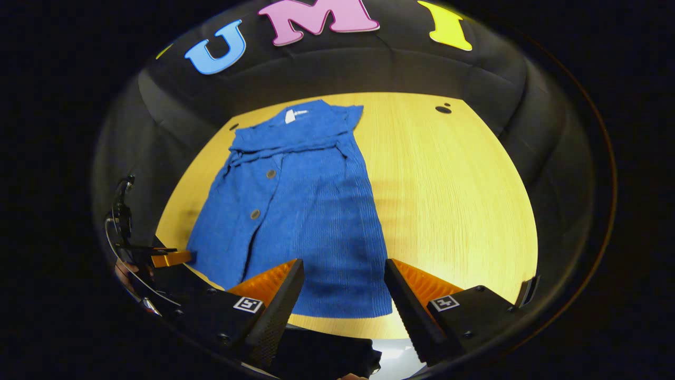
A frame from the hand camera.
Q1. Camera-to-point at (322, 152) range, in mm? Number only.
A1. 377

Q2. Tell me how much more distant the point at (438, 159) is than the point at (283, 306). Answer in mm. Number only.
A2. 234

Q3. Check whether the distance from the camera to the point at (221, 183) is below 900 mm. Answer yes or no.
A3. yes

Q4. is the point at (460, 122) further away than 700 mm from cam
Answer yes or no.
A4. no

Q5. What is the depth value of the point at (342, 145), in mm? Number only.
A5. 368

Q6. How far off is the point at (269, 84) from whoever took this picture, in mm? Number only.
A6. 520

